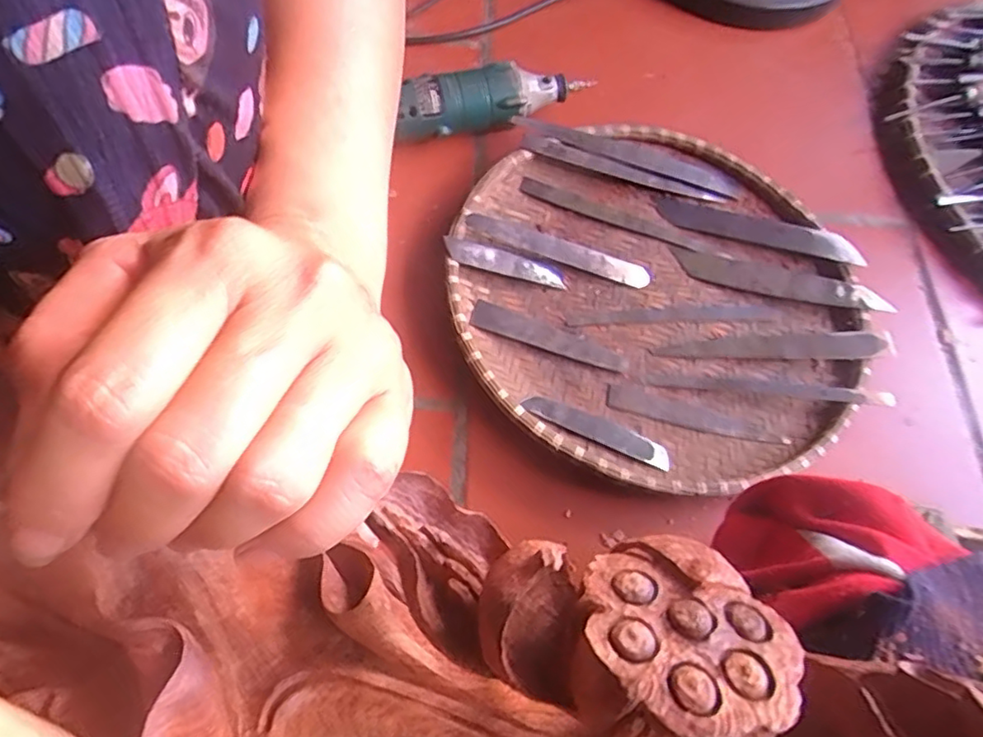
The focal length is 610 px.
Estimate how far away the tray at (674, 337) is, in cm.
49.5
